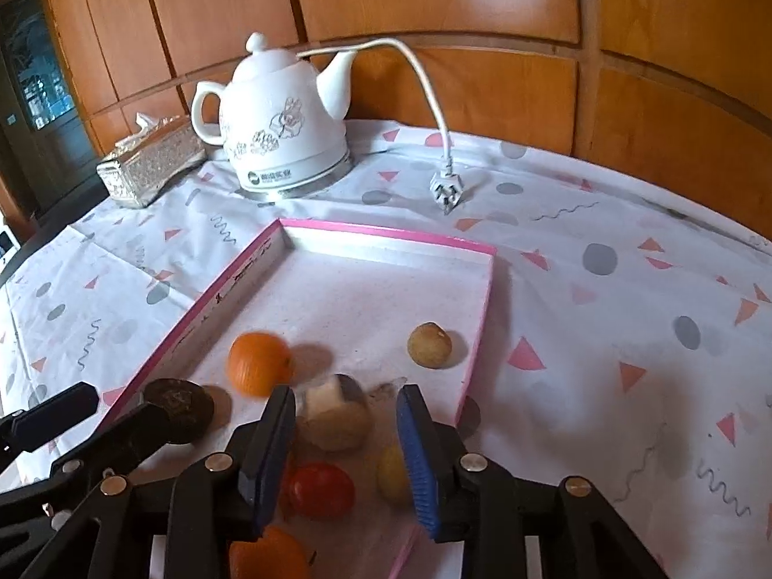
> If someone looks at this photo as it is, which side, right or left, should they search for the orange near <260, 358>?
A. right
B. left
B
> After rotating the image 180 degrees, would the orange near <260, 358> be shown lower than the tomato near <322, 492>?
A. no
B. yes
B
